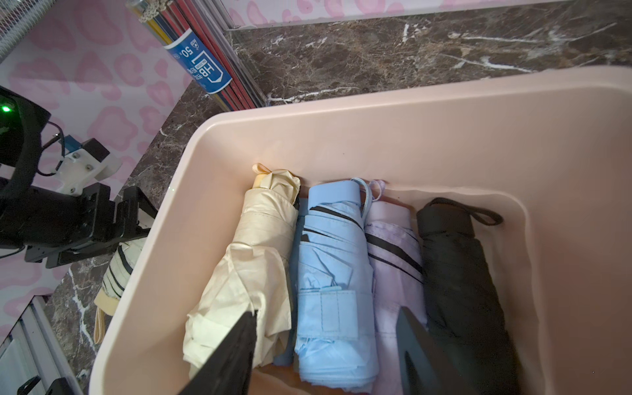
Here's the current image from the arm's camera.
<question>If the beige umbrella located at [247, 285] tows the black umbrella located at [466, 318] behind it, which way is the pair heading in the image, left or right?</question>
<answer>left</answer>
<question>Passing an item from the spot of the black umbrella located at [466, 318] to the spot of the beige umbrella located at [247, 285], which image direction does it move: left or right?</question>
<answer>left</answer>
